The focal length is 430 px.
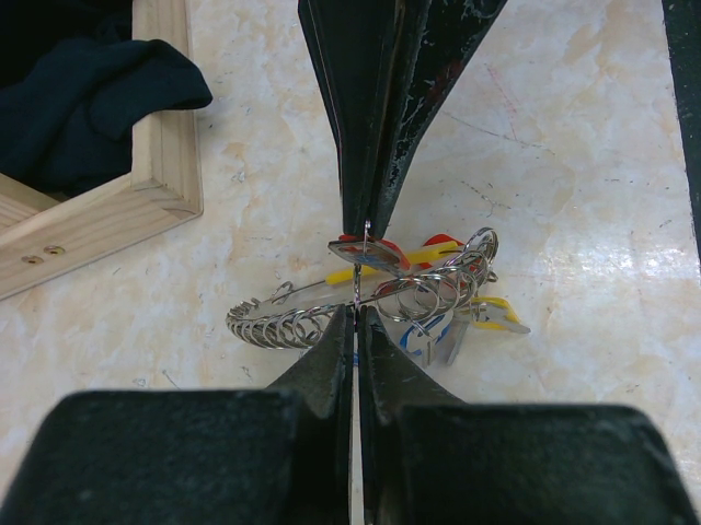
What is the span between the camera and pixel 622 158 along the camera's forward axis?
0.22m

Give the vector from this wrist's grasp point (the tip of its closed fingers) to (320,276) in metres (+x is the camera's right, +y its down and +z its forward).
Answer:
(-0.022, -0.011, 0.108)

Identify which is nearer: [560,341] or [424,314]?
[424,314]

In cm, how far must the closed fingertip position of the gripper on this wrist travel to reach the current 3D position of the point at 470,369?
9.0

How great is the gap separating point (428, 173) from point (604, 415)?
0.765 feet

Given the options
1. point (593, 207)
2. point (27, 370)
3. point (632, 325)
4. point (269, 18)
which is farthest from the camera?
point (269, 18)

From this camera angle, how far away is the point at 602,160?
22.3cm

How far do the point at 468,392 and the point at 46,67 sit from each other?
0.34m

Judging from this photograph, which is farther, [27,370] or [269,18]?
[269,18]

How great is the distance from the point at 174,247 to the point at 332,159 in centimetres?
13.0

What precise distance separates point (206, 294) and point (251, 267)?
0.04m

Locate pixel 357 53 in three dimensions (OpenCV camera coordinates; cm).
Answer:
(0.0, -4.6, 9.3)

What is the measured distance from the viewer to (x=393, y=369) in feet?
0.30

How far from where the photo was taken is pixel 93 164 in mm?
305

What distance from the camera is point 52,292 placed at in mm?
335

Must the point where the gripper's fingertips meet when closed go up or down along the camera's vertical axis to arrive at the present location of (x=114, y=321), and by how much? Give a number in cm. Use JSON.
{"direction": "down", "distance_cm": 2.2}

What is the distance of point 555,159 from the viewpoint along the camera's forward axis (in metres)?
0.23

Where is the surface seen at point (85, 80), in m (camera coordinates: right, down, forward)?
(-0.180, -0.122, 0.281)

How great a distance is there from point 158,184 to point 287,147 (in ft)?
0.29

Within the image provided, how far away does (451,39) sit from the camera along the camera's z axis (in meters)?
0.09

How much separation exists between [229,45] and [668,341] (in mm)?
374

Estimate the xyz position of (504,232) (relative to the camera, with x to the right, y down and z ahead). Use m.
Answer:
(0.079, -0.016, 0.228)

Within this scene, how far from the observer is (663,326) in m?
0.19

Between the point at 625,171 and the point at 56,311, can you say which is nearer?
the point at 625,171

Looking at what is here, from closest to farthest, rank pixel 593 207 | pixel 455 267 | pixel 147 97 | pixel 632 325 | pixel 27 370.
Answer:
pixel 455 267 < pixel 632 325 < pixel 593 207 < pixel 147 97 < pixel 27 370

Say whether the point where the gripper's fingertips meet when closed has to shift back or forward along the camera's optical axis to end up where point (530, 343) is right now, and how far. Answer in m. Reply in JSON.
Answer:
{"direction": "forward", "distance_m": 0.057}

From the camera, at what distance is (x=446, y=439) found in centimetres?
3.2
